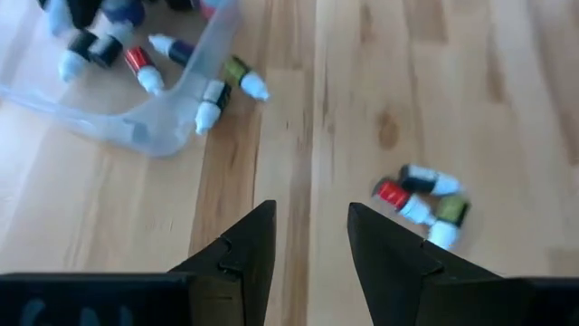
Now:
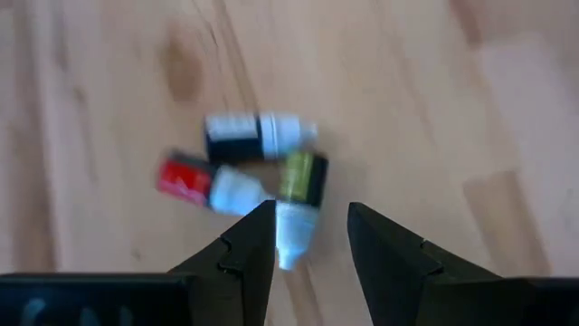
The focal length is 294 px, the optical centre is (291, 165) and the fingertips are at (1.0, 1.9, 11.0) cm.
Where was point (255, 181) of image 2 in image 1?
[427, 206]
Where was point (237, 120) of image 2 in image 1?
[426, 170]
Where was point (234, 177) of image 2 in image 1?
[417, 200]
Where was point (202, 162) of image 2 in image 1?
[399, 188]
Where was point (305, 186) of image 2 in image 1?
[454, 216]
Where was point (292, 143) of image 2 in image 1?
[451, 190]
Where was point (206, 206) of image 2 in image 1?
[396, 212]
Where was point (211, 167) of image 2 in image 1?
[406, 192]
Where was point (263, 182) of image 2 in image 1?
[431, 208]
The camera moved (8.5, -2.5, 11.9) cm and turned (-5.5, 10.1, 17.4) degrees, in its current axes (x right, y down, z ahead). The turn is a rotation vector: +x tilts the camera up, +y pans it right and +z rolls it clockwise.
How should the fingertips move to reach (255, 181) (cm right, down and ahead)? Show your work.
Same point in image 1: (427, 206)
Lens distortion: small
With the camera's turn undone = (427, 206) rotated by (5.5, -10.1, -17.4) degrees = (370, 144)
Parallax in x = 370 − 255 = 115 px
Pixels from centre = 370 − 291 = 79 px
Depth = (focal length × move right − pixels from centre × move ahead) ÷ parallax = (294 × 8.5 − 79 × 11.9) ÷ 115 = (2499 − 940.1) ÷ 115 = 1558.9 ÷ 115 = 13.6 cm
Right of the camera = (x − centre x) × depth ÷ focal length = (255 − 291) × 13.6 ÷ 294 = -1.7 cm
Down from the camera = (y − centre y) × depth ÷ focal length = (181 − 165) × 13.6 ÷ 294 = 0.7 cm
From the fingertips = (right, down, depth) − fingertips = (-1.7, 0.7, 13.6) − (1.0, 1.9, 11.0) = (-2.7, -1.2, 2.6) cm
Between the fingers? no
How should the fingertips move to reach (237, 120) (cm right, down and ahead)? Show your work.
Same point in image 1: (426, 170)
Lens distortion: small
With the camera's turn undone = (426, 170) rotated by (5.5, -10.1, -17.4) degrees = (360, 112)
Parallax in x = 360 − 237 = 123 px
Pixels from centre = 360 − 291 = 69 px
Depth = (focal length × move right − pixels from centre × move ahead) ÷ parallax = (294 × 8.5 − 69 × 11.9) ÷ 123 = (2499 − 821.1) ÷ 123 = 1677.9 ÷ 123 = 13.6 cm
Right of the camera = (x − centre x) × depth ÷ focal length = (237 − 291) × 13.6 ÷ 294 = -2.5 cm
Down from the camera = (y − centre y) × depth ÷ focal length = (120 − 165) × 13.6 ÷ 294 = -2.1 cm
From the fingertips = (right, down, depth) − fingertips = (-2.5, -2.1, 13.6) − (1.0, 1.9, 11.0) = (-3.5, -4.0, 2.6) cm
Between the fingers? no
